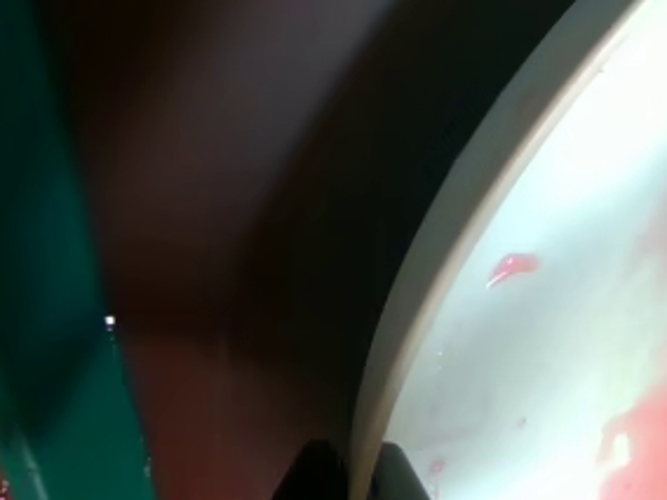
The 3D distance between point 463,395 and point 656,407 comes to 3.4 centimeters.
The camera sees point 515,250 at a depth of 9.4 centimeters.
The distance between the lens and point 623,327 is 10.6 centimeters.
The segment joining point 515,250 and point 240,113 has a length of 3.7 centimeters.
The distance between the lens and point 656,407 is 11.6 centimeters.
